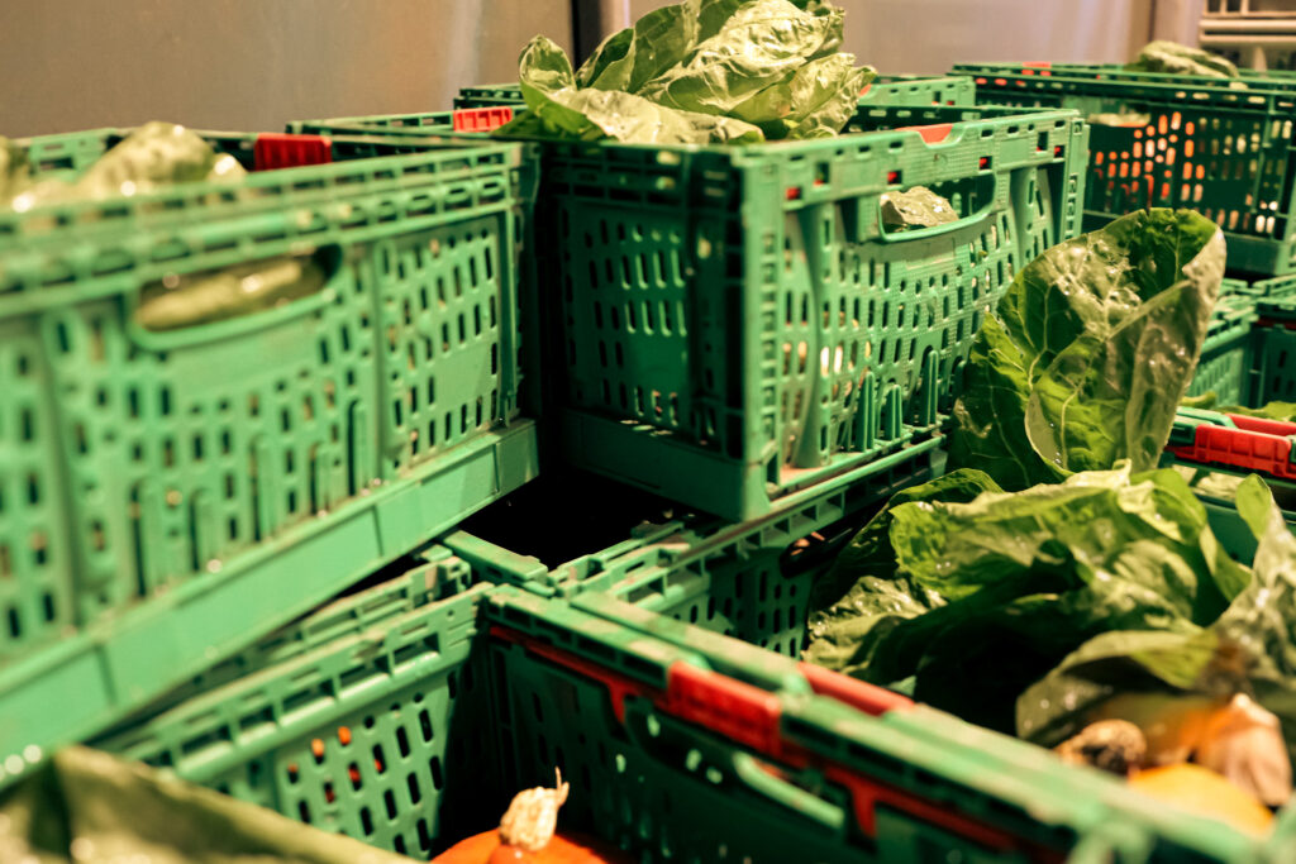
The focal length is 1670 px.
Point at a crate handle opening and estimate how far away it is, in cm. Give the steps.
Pixel: (230, 300)
Edges: (127, 328), (339, 268)
Span in pixels = √((339 - 127)² + (328 - 268)²) = 220 px
Physical span ≈ 13.7 cm
Distance = focal length × physical span / span in pixels = 1670 × 13.7 / 220 = 104.0 cm
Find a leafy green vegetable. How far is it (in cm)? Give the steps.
Pixel: (1016, 585)
Edges: (810, 631), (1215, 542)
Span in pixels = √((1215 - 810)² + (631 - 542)²) = 415 px
Physical span ≈ 30.3 cm
Distance = focal length × physical span / span in pixels = 1670 × 30.3 / 415 = 121.9 cm
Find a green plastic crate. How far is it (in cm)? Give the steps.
Pixel: (778, 294)
Edges: (552, 385), (1077, 197)
Span in pixels = √((1077 - 552)² + (385 - 197)²) = 558 px
Physical span ≈ 44.0 cm
Distance = focal length × physical span / span in pixels = 1670 × 44.0 / 558 = 131.7 cm
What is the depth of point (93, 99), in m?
1.62
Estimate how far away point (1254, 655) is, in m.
1.12
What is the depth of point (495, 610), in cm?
123.4
